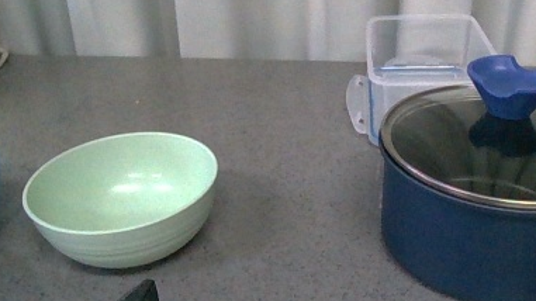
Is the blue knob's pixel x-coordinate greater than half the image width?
yes
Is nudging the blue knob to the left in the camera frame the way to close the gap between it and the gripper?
yes
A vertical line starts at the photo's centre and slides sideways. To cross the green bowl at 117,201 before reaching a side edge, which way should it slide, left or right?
left
